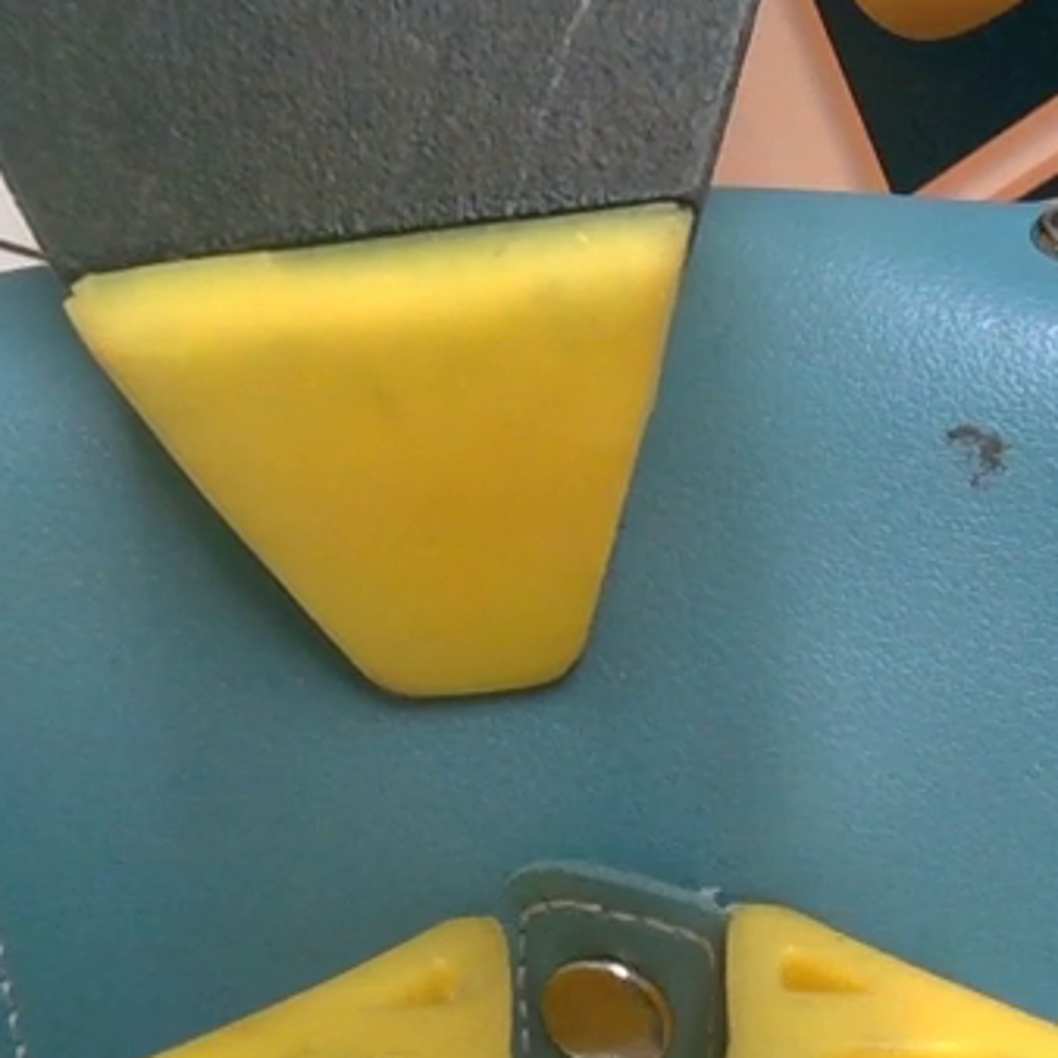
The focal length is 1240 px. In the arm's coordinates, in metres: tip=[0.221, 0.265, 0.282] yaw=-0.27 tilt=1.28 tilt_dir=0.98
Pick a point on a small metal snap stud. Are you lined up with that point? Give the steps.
Small metal snap stud: pixel (605, 1015)
Going straight down, the gripper lands at: (614, 986)
Gap right in the picture ≈ -0.002 m
Gap up in the picture ≈ -0.003 m
Picture right, in the arm's axes = (cos(yaw), sin(yaw)) = (cos(-0.27), sin(-0.27)) = (0.964, -0.267)
Picture up, in the arm's axes = (-sin(yaw), cos(yaw)) = (0.267, 0.964)
Move = gap right × picture right + gap up × picture up = -0.002 × (0.964, -0.267) + (-0.003) × (0.267, 0.964) = (-0.003, -0.002) m
Target = tip + move = (0.221, 0.265) + (-0.003, -0.002) = (0.218, 0.263) m
Length of the move = √((-0.003)² + (-0.002)²) = 0.004 m
Lined up (within 0.02 m)? 0.004 < 0.02, so yes
